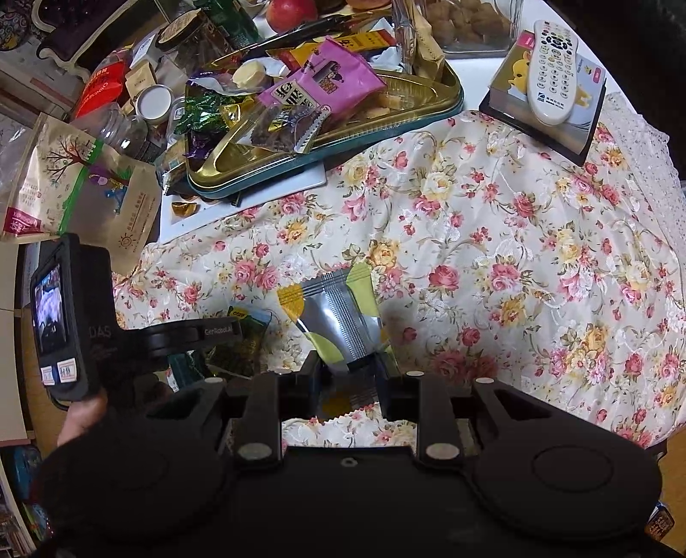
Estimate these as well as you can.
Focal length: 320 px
Prompt: Where in the image can you see a remote control?
Response: (553, 73)

Prompt: For this image, is the camera closer to the spot at (265, 321) or not, when compared with the spot at (530, 409)?
Response: No.

Prompt: i need the depth for the spot at (347, 492)
Answer in centimetres. Round it. Number only.
Response: 5

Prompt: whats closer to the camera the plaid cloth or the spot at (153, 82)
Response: No plaid cloth visible.

